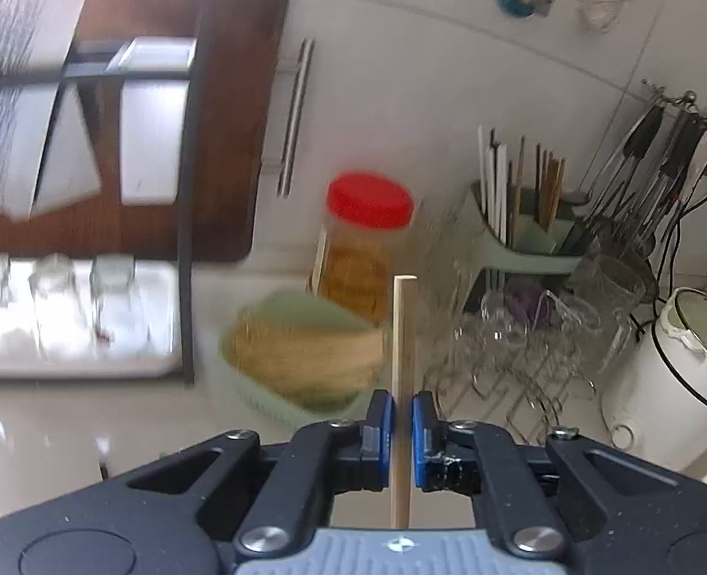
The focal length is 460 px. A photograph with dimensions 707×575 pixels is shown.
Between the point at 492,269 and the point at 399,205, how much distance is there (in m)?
0.138

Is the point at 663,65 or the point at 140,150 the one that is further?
the point at 663,65

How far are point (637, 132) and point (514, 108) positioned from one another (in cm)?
17.8

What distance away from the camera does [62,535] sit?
5.3cm

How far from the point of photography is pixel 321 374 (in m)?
0.404

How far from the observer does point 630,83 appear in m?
0.516

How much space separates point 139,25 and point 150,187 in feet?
0.534

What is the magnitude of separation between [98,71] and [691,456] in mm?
698

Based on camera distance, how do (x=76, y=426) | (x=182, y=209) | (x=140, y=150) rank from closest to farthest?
(x=140, y=150)
(x=182, y=209)
(x=76, y=426)

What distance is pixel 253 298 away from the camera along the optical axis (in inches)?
21.89

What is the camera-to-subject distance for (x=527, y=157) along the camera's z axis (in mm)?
550

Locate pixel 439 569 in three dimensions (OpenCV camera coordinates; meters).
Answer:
(0.011, 0.038, 0.053)

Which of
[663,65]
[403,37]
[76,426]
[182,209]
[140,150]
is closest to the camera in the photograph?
[140,150]

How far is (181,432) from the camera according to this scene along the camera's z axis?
15.36 inches

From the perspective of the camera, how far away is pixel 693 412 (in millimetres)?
391

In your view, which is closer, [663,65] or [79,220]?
[79,220]

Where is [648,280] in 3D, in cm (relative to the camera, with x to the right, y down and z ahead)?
(42.2, -1.2, 56.8)

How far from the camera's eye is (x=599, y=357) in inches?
19.17

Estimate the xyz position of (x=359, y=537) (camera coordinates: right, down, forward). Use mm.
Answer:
(0, 36, 61)

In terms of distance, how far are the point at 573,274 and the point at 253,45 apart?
0.464 m

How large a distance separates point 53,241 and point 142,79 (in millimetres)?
230

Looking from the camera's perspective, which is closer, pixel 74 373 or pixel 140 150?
pixel 140 150

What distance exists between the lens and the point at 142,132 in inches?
11.02
